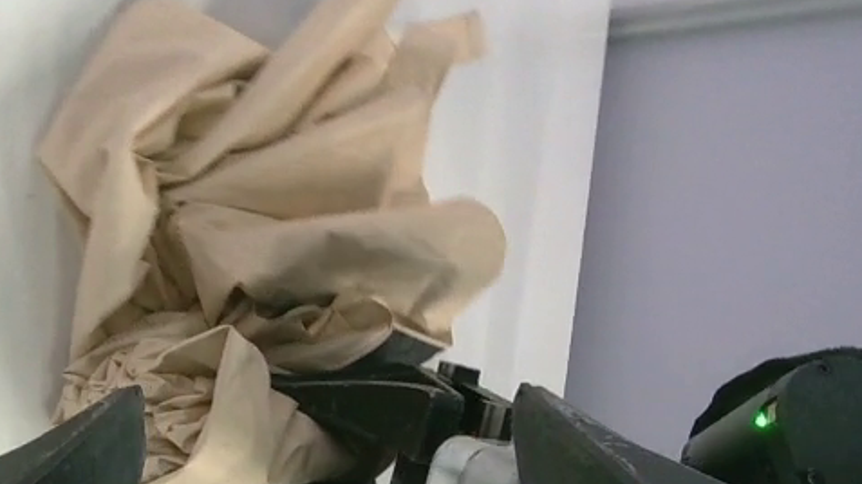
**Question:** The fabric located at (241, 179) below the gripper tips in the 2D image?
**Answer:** no

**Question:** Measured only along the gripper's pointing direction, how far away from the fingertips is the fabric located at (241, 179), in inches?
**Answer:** 4.7 inches

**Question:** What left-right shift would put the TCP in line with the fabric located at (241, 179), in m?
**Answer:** 0.031 meters to the left

